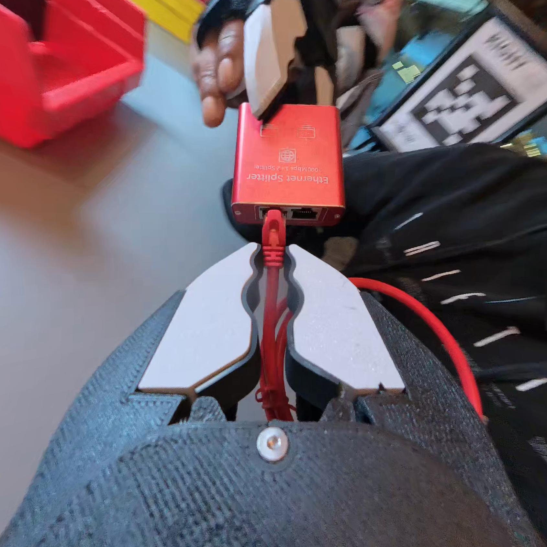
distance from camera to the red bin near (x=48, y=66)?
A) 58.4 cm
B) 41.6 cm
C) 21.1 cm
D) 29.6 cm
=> D
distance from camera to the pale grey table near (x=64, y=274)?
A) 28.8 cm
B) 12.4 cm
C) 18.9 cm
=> C
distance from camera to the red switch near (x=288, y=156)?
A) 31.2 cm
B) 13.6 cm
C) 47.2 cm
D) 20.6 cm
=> B
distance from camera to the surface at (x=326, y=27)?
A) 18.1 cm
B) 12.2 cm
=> A
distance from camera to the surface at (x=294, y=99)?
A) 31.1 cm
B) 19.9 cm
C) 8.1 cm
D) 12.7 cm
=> B
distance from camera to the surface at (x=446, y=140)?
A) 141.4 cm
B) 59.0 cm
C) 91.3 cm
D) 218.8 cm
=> B
